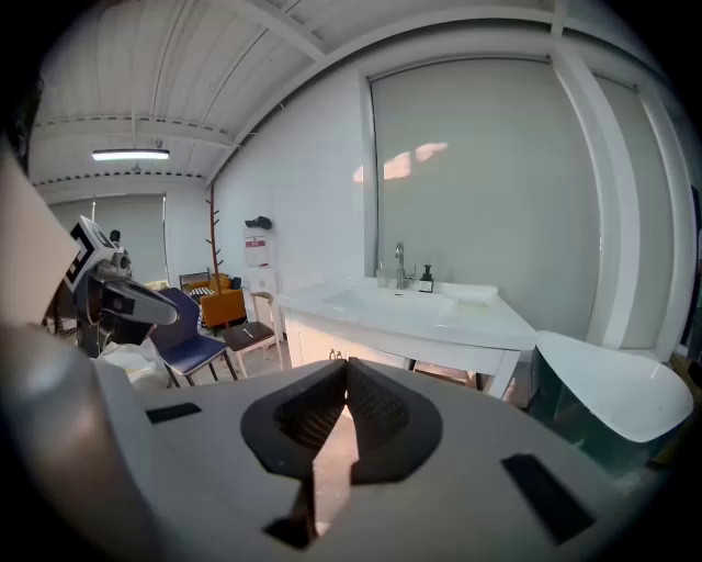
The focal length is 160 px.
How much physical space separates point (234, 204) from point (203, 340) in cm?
219.6

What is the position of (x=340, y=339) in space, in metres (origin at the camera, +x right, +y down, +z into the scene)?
(-0.049, 0.252, 0.650)

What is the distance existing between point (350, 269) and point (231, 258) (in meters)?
2.335

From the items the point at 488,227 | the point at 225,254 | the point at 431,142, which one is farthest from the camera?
the point at 225,254

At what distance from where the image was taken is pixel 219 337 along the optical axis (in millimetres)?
1701

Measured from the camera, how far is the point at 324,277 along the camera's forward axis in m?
1.284

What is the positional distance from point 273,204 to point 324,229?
788 mm

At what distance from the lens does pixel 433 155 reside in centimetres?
87.3

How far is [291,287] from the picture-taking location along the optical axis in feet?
5.078

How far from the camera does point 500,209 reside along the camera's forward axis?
0.727 meters

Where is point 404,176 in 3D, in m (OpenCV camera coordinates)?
(0.353, -0.695, 1.002)

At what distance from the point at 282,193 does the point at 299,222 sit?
418 millimetres

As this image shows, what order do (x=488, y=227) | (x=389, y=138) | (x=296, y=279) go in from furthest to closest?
(x=296, y=279), (x=389, y=138), (x=488, y=227)

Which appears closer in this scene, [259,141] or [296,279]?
[296,279]

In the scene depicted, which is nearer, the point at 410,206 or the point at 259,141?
the point at 410,206

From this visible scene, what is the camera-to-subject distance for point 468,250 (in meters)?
0.867

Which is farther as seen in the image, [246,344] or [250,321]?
[250,321]

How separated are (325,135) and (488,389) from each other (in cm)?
180.2

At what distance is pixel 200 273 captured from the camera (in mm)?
2930

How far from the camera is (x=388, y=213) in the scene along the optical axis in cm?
110.2

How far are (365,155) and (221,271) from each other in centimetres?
338.0

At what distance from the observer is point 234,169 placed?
2100mm

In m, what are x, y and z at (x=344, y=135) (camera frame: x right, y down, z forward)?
(-0.055, -1.048, 0.999)
